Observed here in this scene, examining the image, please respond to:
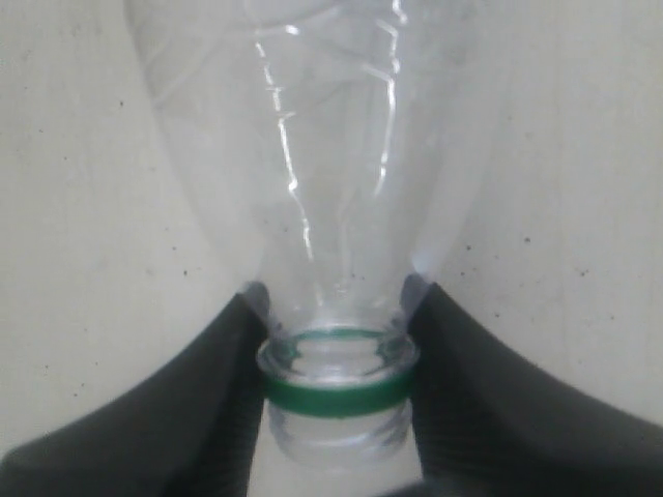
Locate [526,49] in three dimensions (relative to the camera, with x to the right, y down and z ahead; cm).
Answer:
(4.8, -4.3, 12.6)

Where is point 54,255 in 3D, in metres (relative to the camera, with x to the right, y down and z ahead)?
(-0.104, 0.011, 0.196)

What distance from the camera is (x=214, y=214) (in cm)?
16.7

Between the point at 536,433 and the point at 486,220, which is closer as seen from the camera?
the point at 536,433

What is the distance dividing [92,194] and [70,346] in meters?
0.061

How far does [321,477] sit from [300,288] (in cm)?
5.9

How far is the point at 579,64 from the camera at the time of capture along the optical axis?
0.403ft

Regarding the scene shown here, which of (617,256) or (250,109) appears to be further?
(250,109)

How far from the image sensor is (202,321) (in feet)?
0.566

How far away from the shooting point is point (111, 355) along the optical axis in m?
0.190

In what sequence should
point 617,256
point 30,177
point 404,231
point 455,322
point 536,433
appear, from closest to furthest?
1. point 536,433
2. point 455,322
3. point 617,256
4. point 404,231
5. point 30,177

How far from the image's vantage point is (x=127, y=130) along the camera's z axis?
0.577 ft

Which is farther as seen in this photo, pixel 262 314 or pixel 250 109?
pixel 250 109

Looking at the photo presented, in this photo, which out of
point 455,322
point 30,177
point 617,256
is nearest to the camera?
point 455,322

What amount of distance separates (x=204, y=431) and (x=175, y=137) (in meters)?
0.120

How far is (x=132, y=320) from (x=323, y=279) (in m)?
0.077

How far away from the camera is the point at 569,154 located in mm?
126

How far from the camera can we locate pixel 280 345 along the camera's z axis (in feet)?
0.364

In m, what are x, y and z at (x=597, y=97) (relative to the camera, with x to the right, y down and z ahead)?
(0.064, -0.030, 0.122)

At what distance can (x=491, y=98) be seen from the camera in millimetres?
131

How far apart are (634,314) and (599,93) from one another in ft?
0.176

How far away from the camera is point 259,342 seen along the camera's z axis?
0.111m

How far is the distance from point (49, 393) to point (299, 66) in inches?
6.42
